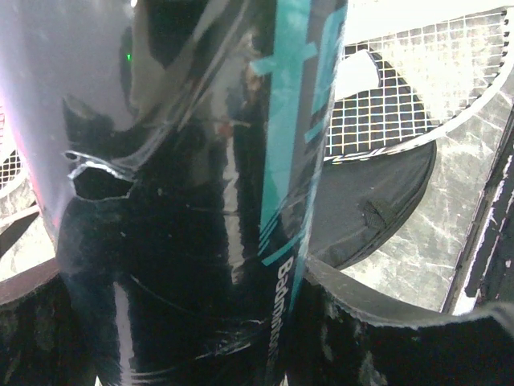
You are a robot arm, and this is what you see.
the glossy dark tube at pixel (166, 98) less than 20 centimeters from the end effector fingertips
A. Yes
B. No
A

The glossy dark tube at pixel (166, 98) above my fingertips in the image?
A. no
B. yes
B

